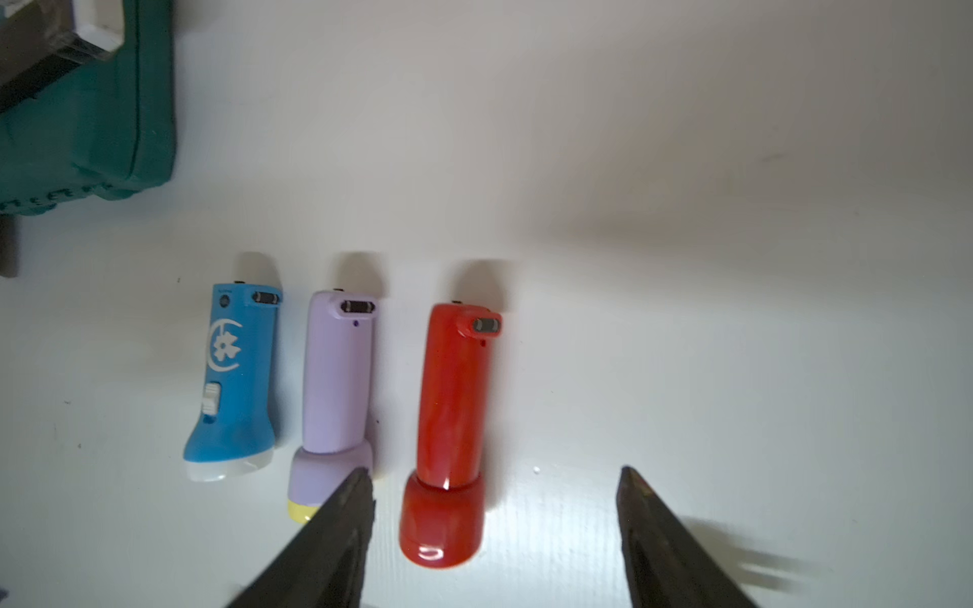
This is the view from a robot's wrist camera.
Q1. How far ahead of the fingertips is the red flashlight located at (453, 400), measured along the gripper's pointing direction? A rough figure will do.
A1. about 73 mm

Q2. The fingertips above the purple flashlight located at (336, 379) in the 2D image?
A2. no

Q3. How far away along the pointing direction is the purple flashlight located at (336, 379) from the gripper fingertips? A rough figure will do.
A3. about 95 mm

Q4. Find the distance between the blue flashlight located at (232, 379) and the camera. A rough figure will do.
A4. about 220 mm

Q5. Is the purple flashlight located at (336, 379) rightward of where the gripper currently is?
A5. no

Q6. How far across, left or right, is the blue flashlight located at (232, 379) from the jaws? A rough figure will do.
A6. 172 mm left

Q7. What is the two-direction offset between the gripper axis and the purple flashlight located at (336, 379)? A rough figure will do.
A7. 94 mm left, then 41 mm down

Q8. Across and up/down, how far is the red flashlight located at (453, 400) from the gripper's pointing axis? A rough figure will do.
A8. 23 mm left, then 36 mm down

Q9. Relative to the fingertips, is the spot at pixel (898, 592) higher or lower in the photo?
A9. lower

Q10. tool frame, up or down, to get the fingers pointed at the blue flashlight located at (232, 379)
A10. down

